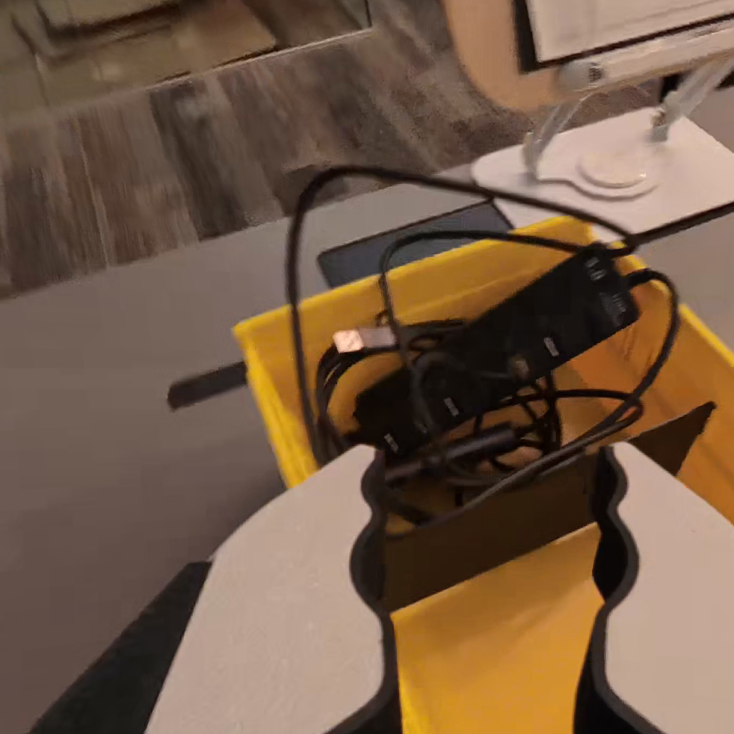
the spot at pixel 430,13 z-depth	2805 mm
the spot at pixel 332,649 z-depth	74 mm
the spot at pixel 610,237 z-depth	497 mm
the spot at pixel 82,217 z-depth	2159 mm
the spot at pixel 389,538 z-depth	257 mm
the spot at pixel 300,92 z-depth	2499 mm
